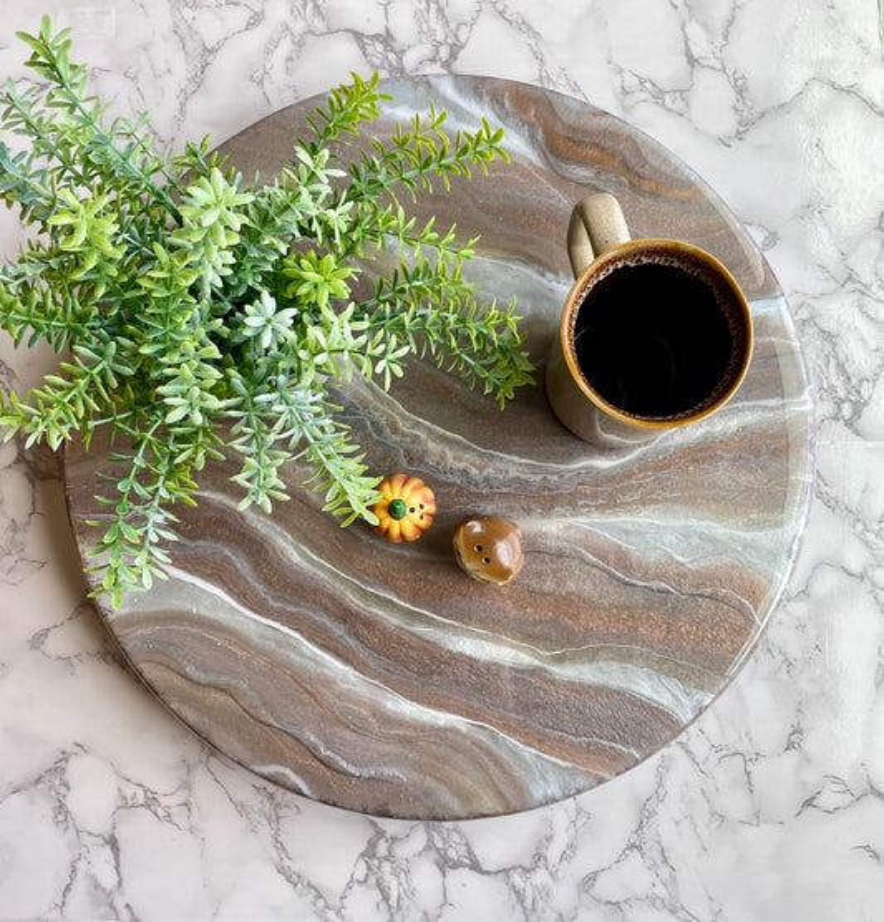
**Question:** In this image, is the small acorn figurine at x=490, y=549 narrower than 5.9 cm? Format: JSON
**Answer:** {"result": true}

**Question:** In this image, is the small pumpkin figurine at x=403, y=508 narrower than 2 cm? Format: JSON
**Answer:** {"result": false}

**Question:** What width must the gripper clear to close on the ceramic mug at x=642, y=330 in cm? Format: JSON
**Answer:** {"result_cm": 9.4}

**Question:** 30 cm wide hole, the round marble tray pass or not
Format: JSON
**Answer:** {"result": false}

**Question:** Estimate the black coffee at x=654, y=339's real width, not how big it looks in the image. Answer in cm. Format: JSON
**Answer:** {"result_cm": 7.6}

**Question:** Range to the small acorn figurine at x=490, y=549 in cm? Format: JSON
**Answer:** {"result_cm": 71.3}

